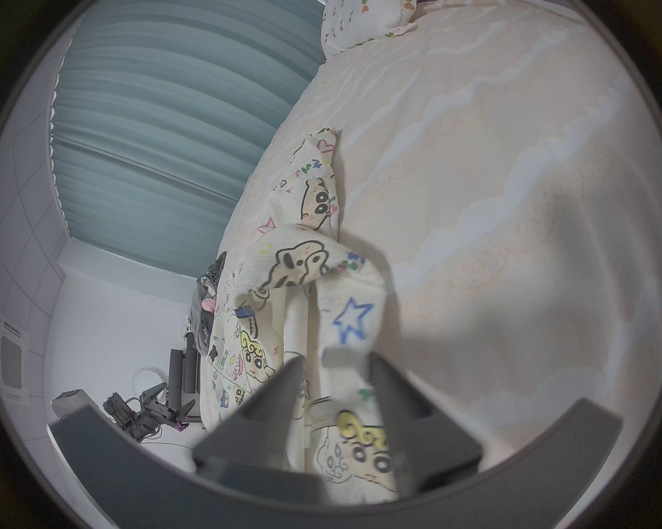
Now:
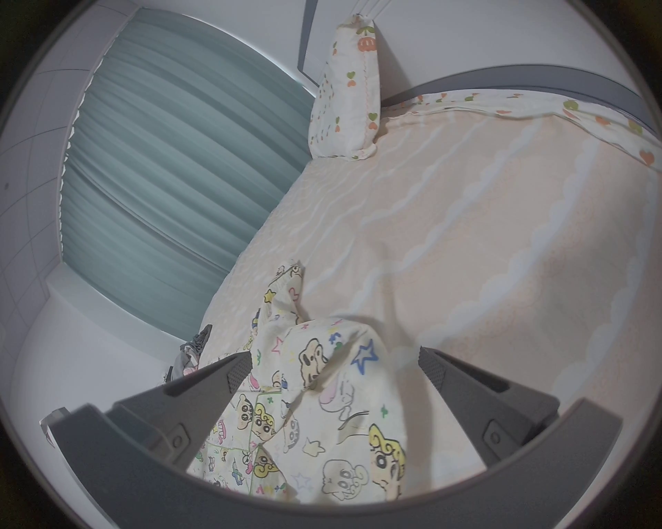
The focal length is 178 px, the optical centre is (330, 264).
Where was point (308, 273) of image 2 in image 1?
[347, 129]
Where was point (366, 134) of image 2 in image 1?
[401, 12]
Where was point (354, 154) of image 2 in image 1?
[388, 31]
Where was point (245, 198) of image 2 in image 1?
[250, 118]
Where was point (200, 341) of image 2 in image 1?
[216, 270]
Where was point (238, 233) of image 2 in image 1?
[245, 157]
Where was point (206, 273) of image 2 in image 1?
[217, 209]
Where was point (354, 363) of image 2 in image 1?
moved
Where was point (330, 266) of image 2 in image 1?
[387, 104]
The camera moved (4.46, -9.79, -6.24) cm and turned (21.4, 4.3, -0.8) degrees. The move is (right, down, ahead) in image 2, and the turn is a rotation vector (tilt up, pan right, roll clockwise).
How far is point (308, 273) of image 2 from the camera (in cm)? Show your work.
In image 1: (347, 129)
Lens distortion: too large to triangulate
Depth ≈ 28.6 cm
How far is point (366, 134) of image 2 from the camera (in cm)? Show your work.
In image 1: (401, 12)
Lens distortion: too large to triangulate
Depth ≈ 37.8 cm
